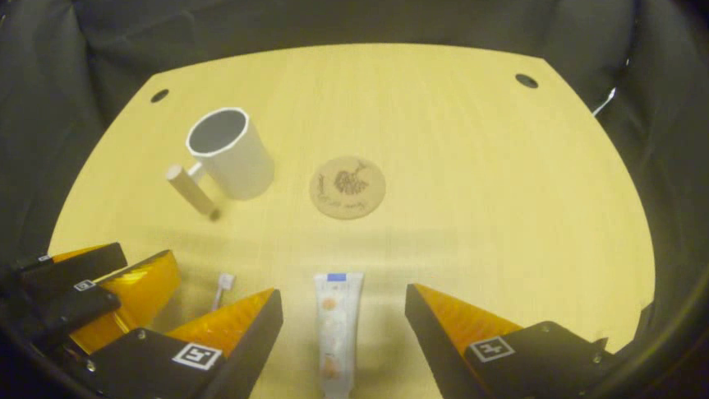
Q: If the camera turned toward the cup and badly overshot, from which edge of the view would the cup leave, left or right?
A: right
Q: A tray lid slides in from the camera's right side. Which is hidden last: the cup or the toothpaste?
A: the cup
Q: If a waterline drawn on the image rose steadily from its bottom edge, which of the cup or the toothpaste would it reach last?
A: the cup
